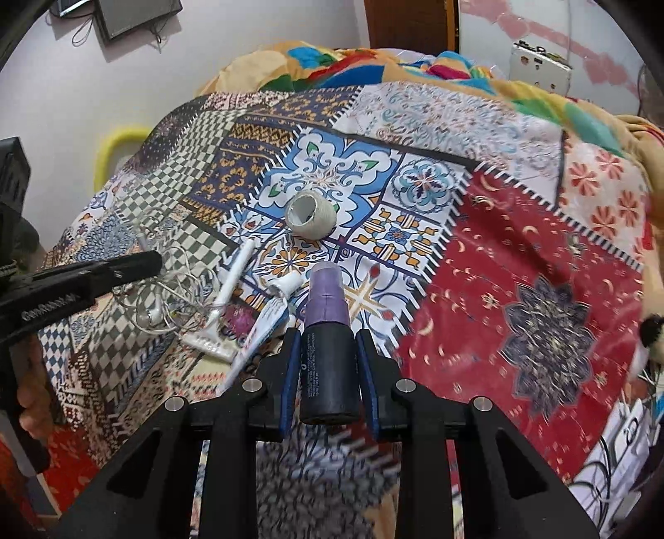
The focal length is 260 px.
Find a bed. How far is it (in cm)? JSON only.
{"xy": [518, 256], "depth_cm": 16.7}
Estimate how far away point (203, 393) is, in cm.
15.8
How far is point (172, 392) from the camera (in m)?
0.16
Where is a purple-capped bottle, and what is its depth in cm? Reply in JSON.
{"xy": [328, 331], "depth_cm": 10.8}
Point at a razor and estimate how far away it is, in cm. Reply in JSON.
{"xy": [226, 298], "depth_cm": 19.8}
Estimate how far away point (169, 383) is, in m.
0.17
